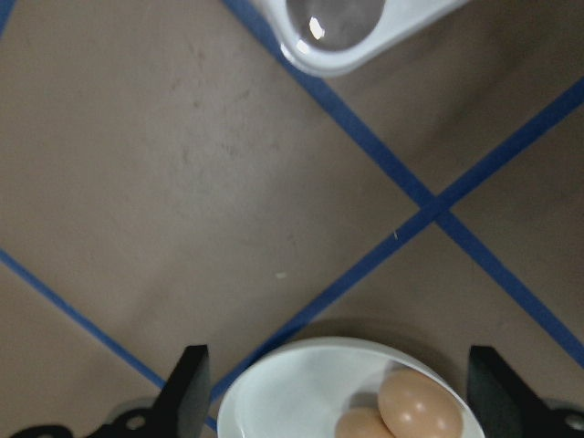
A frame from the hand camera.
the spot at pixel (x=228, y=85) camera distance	22 centimetres
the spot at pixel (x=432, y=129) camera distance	22 centimetres
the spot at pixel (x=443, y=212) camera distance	23 centimetres
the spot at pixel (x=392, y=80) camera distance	21 centimetres
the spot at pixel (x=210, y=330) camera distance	30 centimetres
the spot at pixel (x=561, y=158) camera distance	21 centimetres
